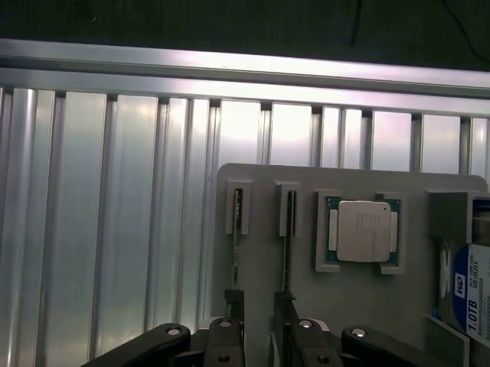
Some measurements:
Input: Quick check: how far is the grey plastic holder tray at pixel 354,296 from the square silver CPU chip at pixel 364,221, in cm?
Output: Approx. 5.8 cm
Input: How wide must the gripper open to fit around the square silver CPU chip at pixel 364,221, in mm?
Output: Approx. 37 mm
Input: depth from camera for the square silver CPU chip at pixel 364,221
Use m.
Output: Approx. 0.212 m
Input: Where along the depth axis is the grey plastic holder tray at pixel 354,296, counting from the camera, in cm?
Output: Approx. 22.3 cm
